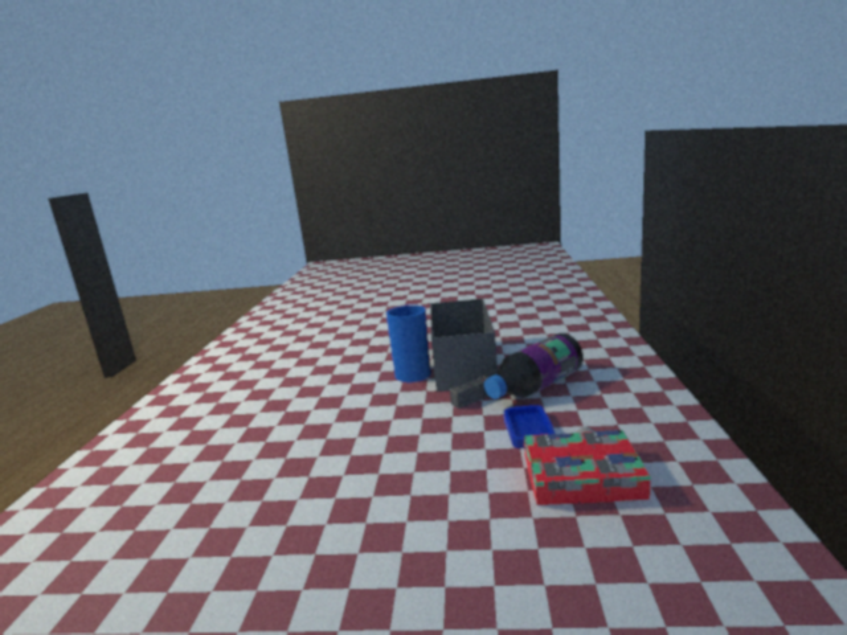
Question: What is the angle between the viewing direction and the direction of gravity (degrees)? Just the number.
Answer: 72

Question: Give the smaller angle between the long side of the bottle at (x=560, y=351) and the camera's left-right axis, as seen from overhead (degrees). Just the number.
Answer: 39

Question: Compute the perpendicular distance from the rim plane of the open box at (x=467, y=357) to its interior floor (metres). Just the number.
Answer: 0.087

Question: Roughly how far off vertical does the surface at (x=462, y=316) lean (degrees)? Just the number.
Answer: 0

